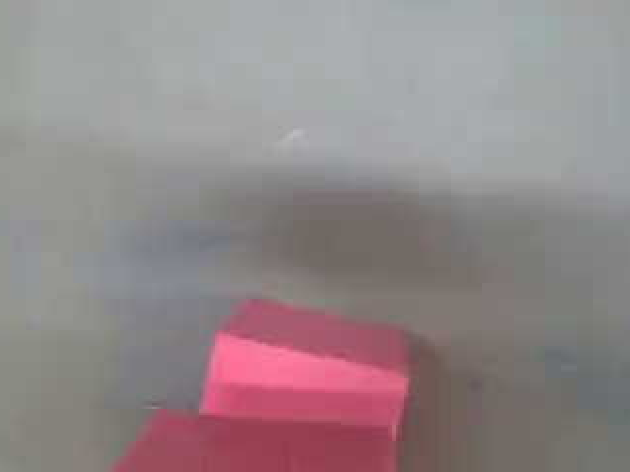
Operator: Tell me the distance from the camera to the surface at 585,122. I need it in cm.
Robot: Maybe 27.5 centimetres.
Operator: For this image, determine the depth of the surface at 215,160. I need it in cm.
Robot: Close to 28.5 centimetres.
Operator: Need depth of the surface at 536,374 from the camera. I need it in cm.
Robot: Its depth is about 28.6 centimetres.
